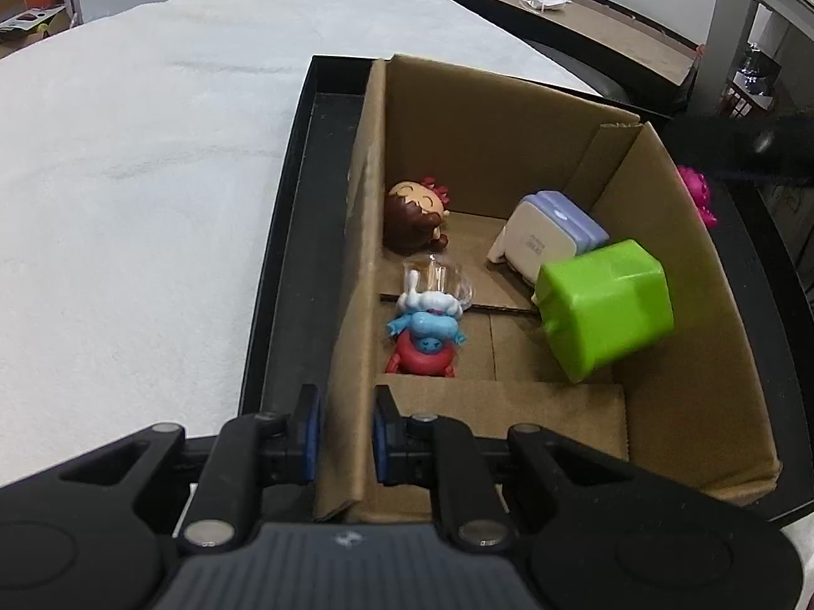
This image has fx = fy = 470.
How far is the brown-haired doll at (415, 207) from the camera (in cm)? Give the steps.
True size ≈ 3.9 cm
Edges: (414, 252), (417, 182)
Size in the image = √((417 - 414)² + (252 - 182)²) = 70 px
Depth = focal length × true size / size in the image = 470 × 3.9 / 70 = 26.2 cm
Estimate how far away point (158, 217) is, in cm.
28.4
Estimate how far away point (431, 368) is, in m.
0.22
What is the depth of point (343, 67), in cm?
35.2
